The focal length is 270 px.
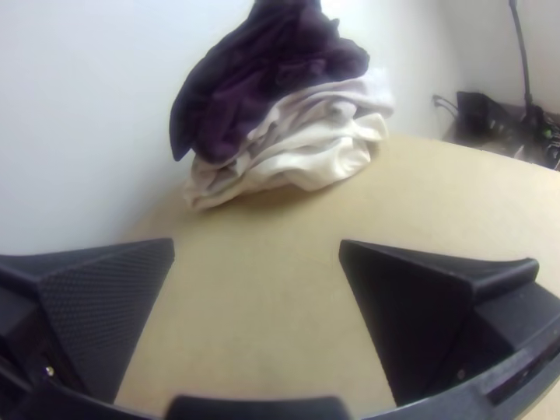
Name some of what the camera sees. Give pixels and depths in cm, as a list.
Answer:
- dark cloth (258, 78): 25.4 cm

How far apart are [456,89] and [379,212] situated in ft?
4.89

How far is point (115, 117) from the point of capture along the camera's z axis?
0.51 meters

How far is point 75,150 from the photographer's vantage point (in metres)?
0.49

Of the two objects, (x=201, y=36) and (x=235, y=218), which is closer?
(x=235, y=218)

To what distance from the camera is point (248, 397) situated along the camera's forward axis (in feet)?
0.54

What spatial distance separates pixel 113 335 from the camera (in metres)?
0.06

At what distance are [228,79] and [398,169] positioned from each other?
199mm

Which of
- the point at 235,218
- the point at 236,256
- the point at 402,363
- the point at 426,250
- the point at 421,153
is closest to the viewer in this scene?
the point at 402,363

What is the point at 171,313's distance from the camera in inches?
10.68

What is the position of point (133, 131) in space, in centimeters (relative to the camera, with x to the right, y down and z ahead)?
(-34.9, -18.0, 54.9)

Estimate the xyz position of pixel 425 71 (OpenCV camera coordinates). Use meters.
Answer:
(0.690, -0.609, 0.982)

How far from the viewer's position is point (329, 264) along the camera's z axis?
21.9 cm

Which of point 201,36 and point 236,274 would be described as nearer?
point 236,274

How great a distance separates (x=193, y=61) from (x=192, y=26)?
0.319ft

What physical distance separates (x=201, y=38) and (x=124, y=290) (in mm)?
665

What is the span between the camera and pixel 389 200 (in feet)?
0.75

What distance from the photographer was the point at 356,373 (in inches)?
5.68
